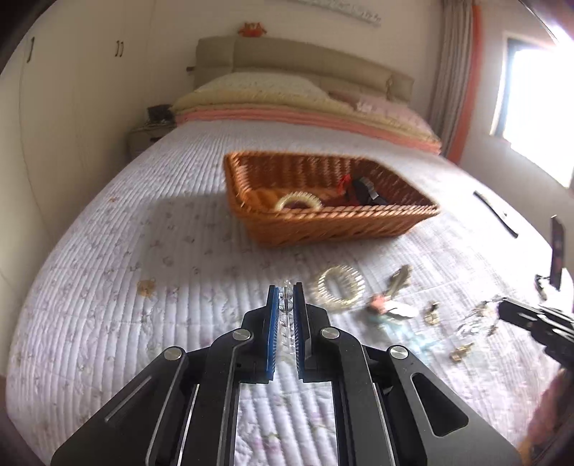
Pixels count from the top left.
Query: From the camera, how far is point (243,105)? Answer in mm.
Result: 949 mm
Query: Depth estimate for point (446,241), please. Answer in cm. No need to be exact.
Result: 31 cm
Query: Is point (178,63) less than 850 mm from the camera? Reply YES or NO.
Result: NO
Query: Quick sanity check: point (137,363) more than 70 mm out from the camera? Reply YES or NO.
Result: YES
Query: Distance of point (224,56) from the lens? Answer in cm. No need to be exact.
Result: 115 cm
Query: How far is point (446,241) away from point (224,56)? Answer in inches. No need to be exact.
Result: 68 in
